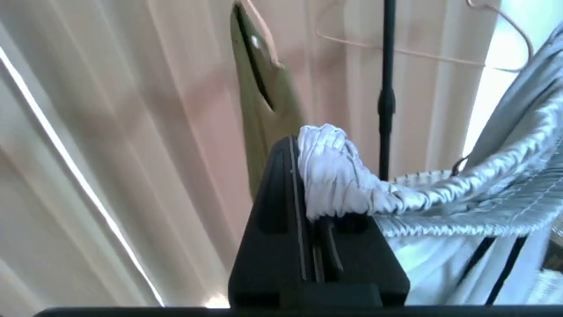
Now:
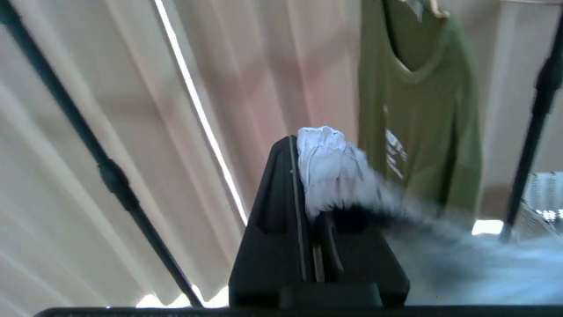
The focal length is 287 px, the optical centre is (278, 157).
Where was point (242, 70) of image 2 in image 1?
[115, 108]
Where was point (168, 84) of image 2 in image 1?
[17, 129]
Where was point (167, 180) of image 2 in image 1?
[28, 242]
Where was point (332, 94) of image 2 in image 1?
[219, 127]
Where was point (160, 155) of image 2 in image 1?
[14, 214]
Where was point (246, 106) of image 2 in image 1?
[125, 147]
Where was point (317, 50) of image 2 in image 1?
[197, 86]
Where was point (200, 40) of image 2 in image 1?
[56, 77]
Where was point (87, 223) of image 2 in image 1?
out of view
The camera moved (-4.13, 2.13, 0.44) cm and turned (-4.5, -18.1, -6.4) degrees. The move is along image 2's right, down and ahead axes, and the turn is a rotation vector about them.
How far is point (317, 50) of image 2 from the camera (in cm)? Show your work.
Match in image 1: (197, 86)
Lens distortion: small
Corrected for the turn = (197, 86) rotated by (4.5, 18.1, 6.4) degrees = (298, 61)
Shift in x = 298 − 317 = -19 px
Pixels from centre = 298 − 278 = 20 px
Depth = (focal length × move right − pixels from centre × move ahead) / shift = (287 × (-4.13) − 20 × 0.44) / (-19) = (-1185.31 − 8.8) / (-19) = -1194.11 / (-19) = 62.8 cm
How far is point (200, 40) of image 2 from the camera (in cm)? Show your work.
Match in image 1: (56, 77)
Lens distortion: small
Corrected for the turn = (56, 77) rotated by (4.5, 18.1, 6.4) degrees = (181, 50)
Shift in x = 181 − 200 = -19 px
Pixels from centre = 181 − 278 = -97 px
Depth = (focal length × move right − pixels from centre × move ahead) / shift = (287 × (-4.13) − (-97) × 0.44) / (-19) = (-1185.31 − (-42.68)) / (-19) = -1142.63 / (-19) = 60.1 cm
